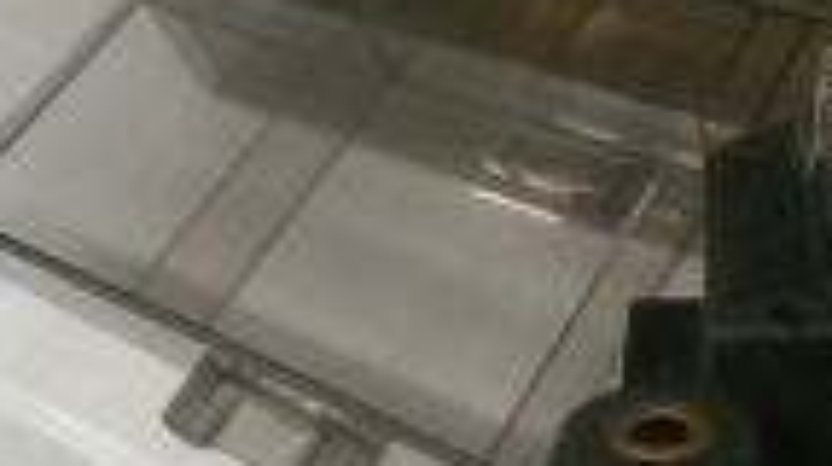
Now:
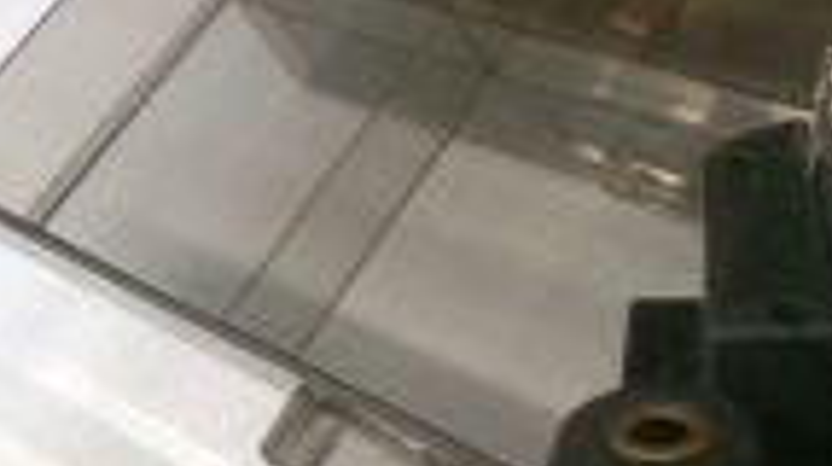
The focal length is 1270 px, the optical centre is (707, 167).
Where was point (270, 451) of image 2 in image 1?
[171, 417]
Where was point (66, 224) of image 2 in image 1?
out of view
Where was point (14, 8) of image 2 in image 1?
out of view
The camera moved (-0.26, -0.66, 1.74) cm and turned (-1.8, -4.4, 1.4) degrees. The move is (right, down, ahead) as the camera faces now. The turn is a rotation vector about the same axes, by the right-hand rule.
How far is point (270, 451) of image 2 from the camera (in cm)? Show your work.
In image 1: (171, 417)
Lens distortion: small
Corrected for the turn = (171, 417) rotated by (1.8, 4.4, -1.4) degrees = (291, 381)
Shift in y = 381 − 451 = -70 px
Pixels from centre = 381 − 167 = 214 px
Depth = (focal length × move down − pixels from centre × move ahead) ÷ shift = (1270 × (-0.66) − 214 × 1.74) ÷ (-70) = (-838.2 − 372.36) ÷ (-70) = -1210.56 ÷ (-70) = 17.3 cm
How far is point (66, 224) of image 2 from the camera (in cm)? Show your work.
In image 1: out of view, so can't triangulate
Depth by eye ≈ 29.0 cm
